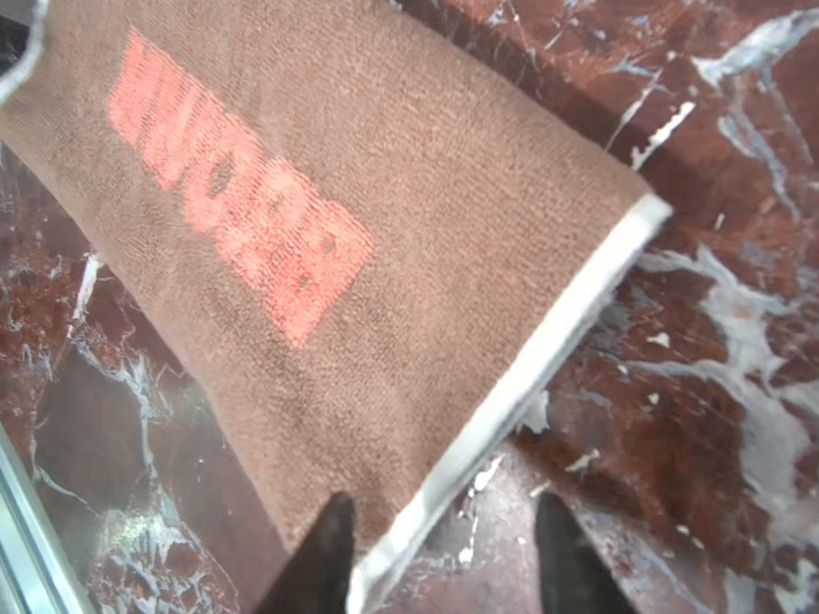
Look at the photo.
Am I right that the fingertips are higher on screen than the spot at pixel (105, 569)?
yes
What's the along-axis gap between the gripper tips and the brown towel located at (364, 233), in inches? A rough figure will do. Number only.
2
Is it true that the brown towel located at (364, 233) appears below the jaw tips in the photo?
no
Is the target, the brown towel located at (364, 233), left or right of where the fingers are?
left
